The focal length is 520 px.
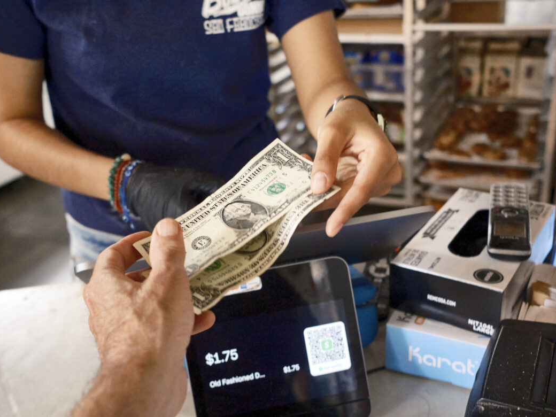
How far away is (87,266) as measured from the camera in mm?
732

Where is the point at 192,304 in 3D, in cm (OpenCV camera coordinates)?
(-10, 11, 61)

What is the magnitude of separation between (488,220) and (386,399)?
0.41 metres

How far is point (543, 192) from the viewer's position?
2.47 meters

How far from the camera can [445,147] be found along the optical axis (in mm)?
2592

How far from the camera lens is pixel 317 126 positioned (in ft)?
3.87

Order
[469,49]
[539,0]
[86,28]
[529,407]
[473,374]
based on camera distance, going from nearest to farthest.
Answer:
[529,407], [473,374], [86,28], [539,0], [469,49]

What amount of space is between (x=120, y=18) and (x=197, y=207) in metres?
0.49

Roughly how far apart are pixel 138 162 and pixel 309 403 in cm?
55

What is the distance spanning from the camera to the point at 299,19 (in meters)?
1.16

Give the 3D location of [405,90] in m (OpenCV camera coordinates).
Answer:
(0.62, -0.57, 2.49)

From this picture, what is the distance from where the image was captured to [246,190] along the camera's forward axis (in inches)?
33.9

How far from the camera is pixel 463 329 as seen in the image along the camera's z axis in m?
0.84

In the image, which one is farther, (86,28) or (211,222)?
(86,28)

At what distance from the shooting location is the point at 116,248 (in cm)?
70

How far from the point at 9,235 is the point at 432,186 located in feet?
8.61

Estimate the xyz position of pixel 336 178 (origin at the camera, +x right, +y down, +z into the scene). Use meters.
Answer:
(0.11, -0.06, 0.98)

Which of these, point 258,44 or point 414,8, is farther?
point 414,8

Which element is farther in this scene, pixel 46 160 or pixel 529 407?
pixel 46 160

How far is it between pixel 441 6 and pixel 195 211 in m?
2.23

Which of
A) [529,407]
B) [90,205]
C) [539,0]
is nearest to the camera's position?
[529,407]

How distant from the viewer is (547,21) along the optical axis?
2.18m

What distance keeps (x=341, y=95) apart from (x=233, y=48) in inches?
10.9
